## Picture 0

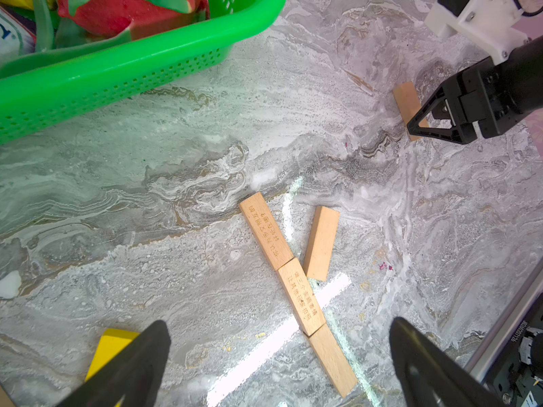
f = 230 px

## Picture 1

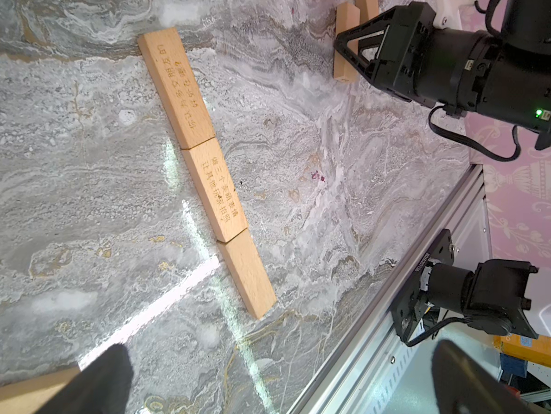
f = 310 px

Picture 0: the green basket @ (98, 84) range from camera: 128 millimetres
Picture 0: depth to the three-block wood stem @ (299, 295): 240 millimetres
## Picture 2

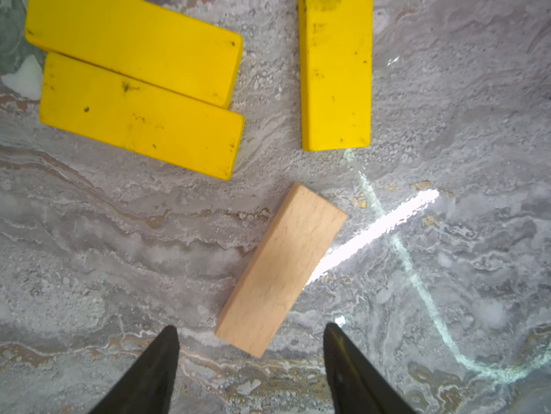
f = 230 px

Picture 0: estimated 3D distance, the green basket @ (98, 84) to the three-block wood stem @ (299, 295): 227 millimetres
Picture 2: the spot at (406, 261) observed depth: 145 millimetres
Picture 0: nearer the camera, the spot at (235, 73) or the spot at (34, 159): the spot at (34, 159)
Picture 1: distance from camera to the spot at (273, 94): 283 millimetres
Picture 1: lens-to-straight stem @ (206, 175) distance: 234 millimetres
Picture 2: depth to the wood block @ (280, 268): 124 millimetres
